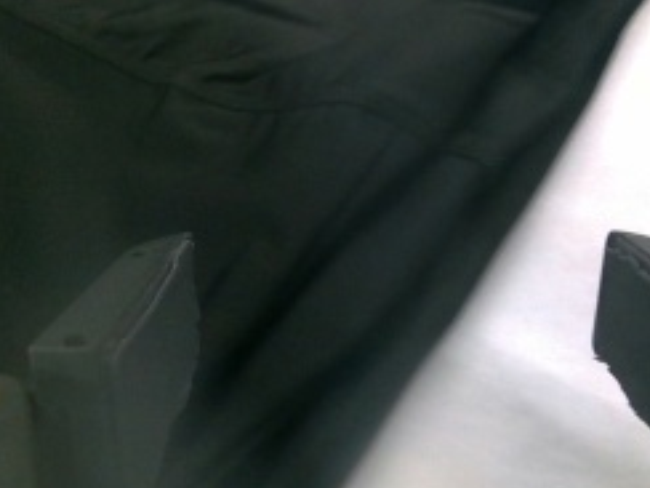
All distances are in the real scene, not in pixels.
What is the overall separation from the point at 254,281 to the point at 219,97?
6.8cm

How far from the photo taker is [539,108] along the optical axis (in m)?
0.16

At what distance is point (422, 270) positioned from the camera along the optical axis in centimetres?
14.4

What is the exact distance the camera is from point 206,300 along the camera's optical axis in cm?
14.9

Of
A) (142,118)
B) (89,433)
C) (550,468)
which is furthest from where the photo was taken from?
(142,118)

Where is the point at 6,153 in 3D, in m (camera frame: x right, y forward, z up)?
(-0.101, 0.187, 0.029)

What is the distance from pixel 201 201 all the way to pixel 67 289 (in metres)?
0.04

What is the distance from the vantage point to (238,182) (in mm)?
166

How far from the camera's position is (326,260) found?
0.15 m

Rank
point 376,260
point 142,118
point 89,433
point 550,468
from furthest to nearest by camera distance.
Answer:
1. point 142,118
2. point 376,260
3. point 550,468
4. point 89,433

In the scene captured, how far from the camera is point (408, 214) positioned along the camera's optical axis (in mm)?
153

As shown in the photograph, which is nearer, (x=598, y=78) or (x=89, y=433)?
(x=89, y=433)

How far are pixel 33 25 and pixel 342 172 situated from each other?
0.14 m

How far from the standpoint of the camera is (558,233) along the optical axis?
0.14 meters

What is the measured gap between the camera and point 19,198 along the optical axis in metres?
0.18

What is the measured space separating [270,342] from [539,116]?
98 mm

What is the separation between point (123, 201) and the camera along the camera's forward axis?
0.17m

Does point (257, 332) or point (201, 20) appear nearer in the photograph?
point (257, 332)

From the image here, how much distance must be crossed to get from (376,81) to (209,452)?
4.46 inches

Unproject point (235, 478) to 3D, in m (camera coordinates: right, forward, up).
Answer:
(-0.019, 0.126, -0.050)

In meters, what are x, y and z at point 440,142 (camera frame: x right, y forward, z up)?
(0.033, 0.162, 0.029)

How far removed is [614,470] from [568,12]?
14.1 cm

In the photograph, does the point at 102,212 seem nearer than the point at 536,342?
No
